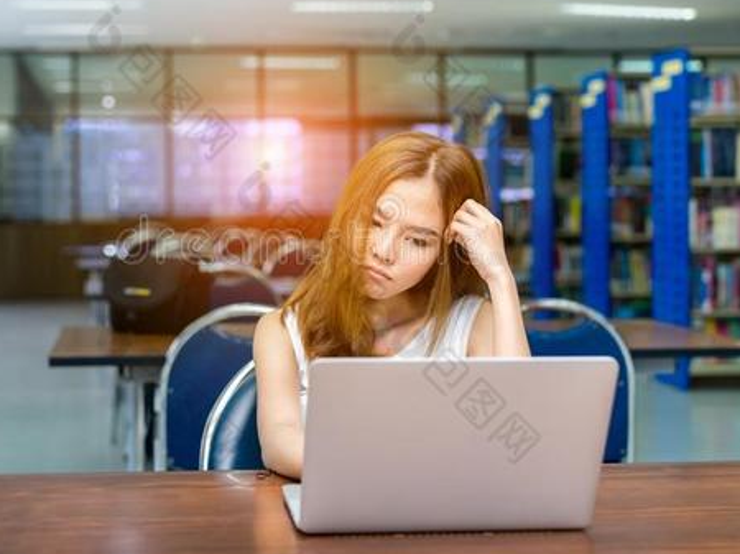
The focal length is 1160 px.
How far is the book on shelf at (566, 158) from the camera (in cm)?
854.7
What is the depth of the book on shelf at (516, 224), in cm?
943.8
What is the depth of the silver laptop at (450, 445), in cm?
112.5
